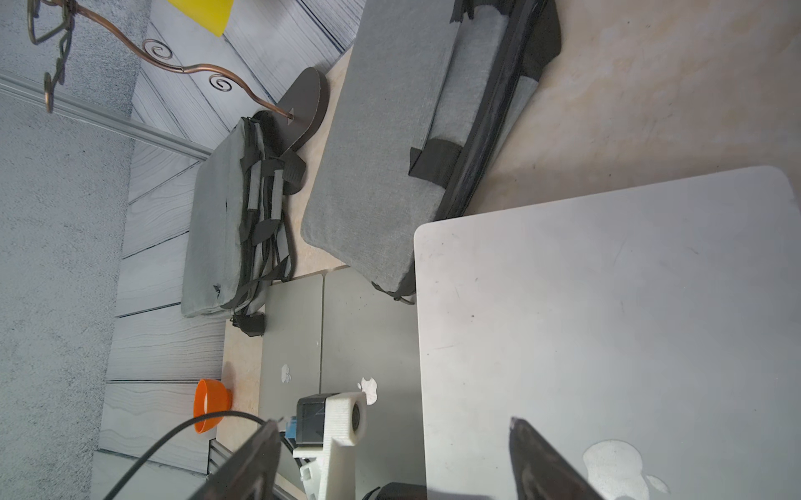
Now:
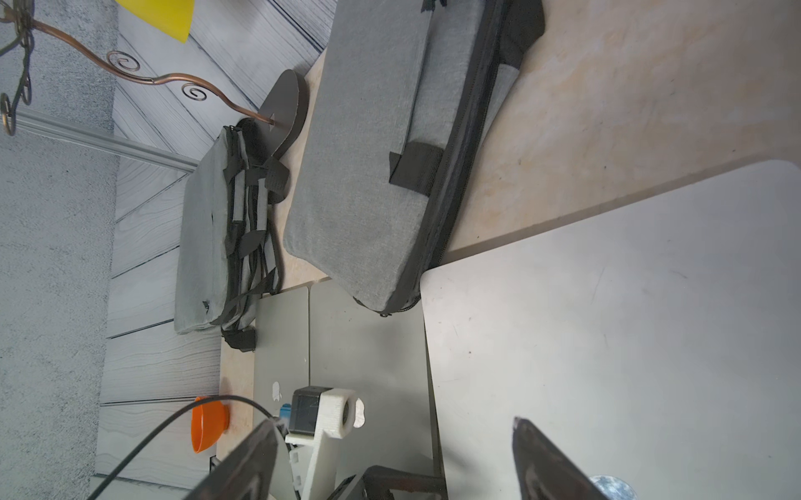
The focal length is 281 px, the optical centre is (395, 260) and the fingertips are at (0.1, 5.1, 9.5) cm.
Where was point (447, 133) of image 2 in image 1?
[466, 132]
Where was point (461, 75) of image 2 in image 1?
[482, 81]
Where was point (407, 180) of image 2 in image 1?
[426, 173]
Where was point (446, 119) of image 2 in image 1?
[466, 120]
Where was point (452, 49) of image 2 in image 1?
[475, 58]
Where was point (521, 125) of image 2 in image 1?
[536, 134]
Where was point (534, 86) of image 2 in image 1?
[549, 101]
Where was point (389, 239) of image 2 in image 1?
[407, 228]
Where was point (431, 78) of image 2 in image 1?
[454, 82]
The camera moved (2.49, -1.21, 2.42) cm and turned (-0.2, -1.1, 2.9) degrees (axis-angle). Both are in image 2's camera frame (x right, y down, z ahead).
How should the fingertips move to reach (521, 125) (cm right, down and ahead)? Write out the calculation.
Same point in image 1: (536, 134)
Lens distortion: small, but non-square pixels can throw off triangulation
Depth by eye ≈ 22.1 cm
Right of the camera ≈ 9.9 cm
Down from the camera ≈ -9.9 cm
Offset = (right, down, depth) − fingertips = (9.9, -9.9, 22.1) − (0.1, 5.1, 9.5) = (9.8, -15.0, 12.6) cm
Would closing now pinch that exact spot? no
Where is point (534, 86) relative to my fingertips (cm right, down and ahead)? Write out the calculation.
Same point in image 1: (549, 101)
Lens distortion: small, but non-square pixels can throw off triangulation
Depth by eye ≈ 21.6 cm
Right of the camera ≈ 10.7 cm
Down from the camera ≈ -12.5 cm
Offset = (right, down, depth) − fingertips = (10.7, -12.5, 21.6) − (0.1, 5.1, 9.5) = (10.6, -17.6, 12.1) cm
Would closing now pinch that exact spot? no
